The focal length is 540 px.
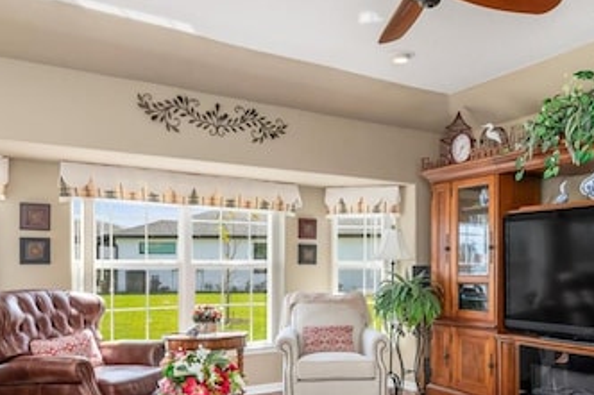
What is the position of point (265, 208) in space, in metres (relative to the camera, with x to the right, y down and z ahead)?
(-0.30, 0.13, 5.50)

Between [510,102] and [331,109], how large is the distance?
5.30 ft

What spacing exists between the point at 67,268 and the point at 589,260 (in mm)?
4271

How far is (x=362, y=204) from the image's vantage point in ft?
18.5

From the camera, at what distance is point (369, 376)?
430 centimetres

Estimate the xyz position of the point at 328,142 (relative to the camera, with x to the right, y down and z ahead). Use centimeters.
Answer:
(31, -49, 508)

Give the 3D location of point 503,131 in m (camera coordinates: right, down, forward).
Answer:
(1.82, -0.57, 4.68)

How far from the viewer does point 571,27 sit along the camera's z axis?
3.65 metres

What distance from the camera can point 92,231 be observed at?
4.97 m

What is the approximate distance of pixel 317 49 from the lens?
162 inches

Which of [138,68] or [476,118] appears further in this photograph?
[476,118]

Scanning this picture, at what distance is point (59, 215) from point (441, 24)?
3.45 m

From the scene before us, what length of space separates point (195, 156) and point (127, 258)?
1351mm

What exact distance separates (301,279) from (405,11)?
3.66 meters

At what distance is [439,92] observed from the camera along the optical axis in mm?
5087

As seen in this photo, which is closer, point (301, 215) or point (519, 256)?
point (519, 256)

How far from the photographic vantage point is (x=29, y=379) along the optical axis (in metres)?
3.48

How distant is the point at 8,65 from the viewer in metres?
3.92

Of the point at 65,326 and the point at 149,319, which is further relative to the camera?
the point at 149,319

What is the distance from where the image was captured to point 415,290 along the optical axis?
480cm

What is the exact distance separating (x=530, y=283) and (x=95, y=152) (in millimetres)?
3598
